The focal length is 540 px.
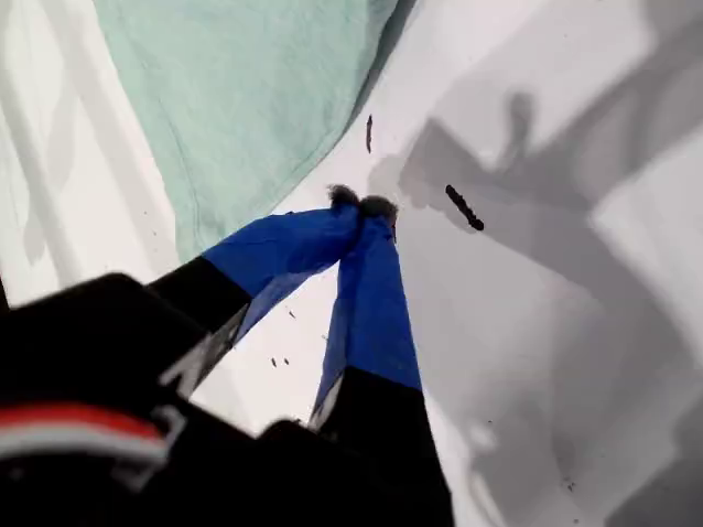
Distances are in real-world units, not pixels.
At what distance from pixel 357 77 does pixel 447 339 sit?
77mm

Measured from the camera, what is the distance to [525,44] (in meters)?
0.121

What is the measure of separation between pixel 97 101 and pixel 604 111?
26.2 centimetres

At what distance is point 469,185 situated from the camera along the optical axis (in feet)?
0.455

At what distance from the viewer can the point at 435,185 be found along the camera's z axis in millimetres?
146

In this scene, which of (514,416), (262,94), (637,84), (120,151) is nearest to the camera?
(637,84)

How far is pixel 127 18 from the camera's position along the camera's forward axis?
0.242 m

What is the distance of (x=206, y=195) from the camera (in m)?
0.231

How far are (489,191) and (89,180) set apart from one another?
266mm

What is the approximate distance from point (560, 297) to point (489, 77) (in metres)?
0.055

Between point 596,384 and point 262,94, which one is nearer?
point 596,384

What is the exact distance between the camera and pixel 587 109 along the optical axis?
115mm

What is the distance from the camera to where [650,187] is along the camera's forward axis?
110 millimetres

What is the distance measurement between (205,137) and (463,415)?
0.482 feet

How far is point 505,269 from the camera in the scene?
13.7cm

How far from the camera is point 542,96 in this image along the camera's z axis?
12.1 cm

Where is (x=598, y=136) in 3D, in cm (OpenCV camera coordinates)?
(5.2, -2.7, 11.5)

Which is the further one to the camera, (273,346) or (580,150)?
(273,346)

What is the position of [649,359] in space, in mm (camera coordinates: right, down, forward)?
(64, 21, 118)

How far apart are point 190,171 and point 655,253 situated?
185 millimetres

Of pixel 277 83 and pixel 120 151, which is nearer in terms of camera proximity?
pixel 277 83

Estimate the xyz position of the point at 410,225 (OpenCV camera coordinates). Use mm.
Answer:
(17, -11, 155)

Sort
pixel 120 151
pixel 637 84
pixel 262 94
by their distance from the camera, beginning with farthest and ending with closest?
pixel 120 151 → pixel 262 94 → pixel 637 84
